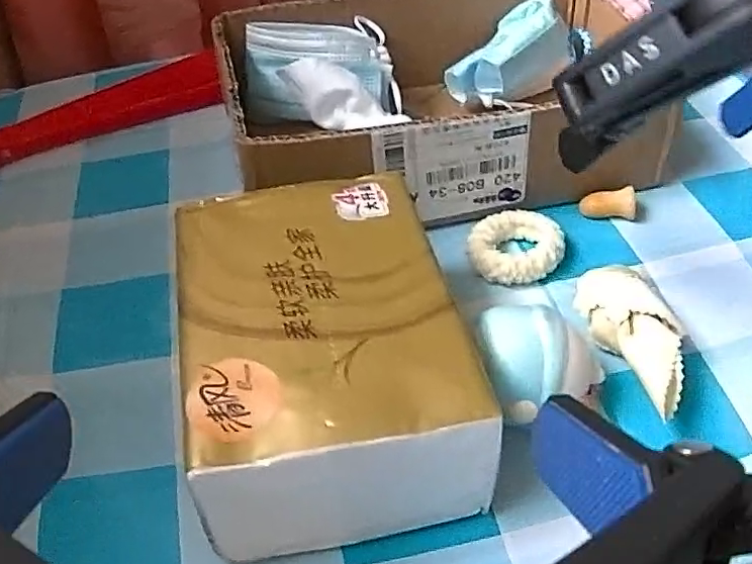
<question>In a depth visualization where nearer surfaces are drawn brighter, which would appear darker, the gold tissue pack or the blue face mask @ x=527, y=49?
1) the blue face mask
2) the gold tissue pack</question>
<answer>1) the blue face mask</answer>
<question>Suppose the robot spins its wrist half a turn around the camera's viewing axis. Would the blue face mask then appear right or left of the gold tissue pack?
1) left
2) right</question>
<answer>1) left</answer>
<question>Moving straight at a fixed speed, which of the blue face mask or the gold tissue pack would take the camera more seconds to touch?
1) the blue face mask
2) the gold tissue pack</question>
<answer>1) the blue face mask</answer>
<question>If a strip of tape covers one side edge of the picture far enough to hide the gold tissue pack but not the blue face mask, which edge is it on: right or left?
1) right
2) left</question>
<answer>2) left</answer>
